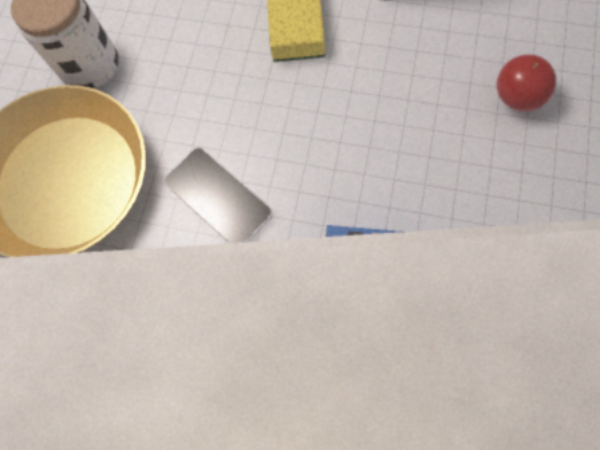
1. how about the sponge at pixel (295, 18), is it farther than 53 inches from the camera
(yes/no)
no
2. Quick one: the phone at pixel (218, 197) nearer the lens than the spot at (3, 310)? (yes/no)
no
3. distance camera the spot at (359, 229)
25.8 inches
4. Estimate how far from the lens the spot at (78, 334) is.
8.9 inches
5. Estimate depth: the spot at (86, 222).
29.5 inches
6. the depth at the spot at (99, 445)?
8.4 inches
